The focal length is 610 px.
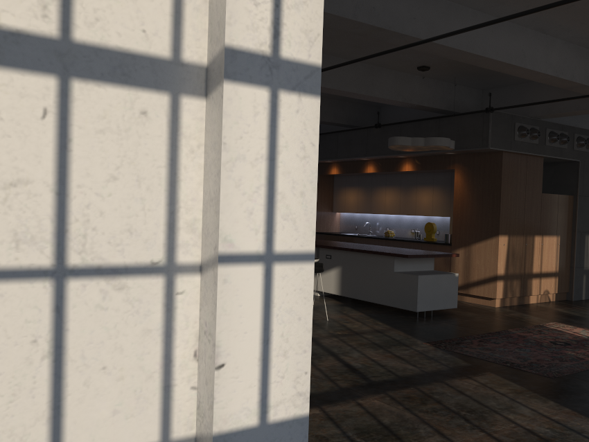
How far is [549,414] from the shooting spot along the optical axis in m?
4.80

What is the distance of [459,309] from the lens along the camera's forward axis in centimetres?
1014

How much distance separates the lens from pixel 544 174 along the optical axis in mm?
12141

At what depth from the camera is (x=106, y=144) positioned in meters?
2.03

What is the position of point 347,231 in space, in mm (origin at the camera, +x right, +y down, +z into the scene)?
(1317, 267, 15160)

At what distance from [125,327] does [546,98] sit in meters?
9.84

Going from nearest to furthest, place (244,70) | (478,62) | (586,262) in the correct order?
1. (244,70)
2. (478,62)
3. (586,262)

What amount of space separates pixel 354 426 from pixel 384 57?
6451mm

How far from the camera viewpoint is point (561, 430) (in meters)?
4.45

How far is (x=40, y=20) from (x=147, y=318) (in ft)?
3.26

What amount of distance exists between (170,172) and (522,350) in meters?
6.09

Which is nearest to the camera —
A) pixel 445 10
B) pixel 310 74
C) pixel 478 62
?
pixel 310 74

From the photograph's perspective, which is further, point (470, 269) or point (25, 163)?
point (470, 269)

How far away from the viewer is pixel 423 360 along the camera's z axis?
6.53 meters

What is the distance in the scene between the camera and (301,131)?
228 centimetres

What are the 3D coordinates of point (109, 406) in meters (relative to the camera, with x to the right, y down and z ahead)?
(-0.61, 0.61, 2.06)

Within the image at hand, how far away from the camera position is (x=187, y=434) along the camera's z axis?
7.29 ft

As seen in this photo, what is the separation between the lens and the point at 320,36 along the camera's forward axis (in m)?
2.31

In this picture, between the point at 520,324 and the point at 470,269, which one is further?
the point at 470,269

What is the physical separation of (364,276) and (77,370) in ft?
27.4

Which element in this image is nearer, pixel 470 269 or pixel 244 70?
pixel 244 70

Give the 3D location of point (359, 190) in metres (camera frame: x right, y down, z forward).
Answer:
(1.55, -0.71, 14.42)

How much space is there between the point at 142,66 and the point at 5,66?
1.35ft
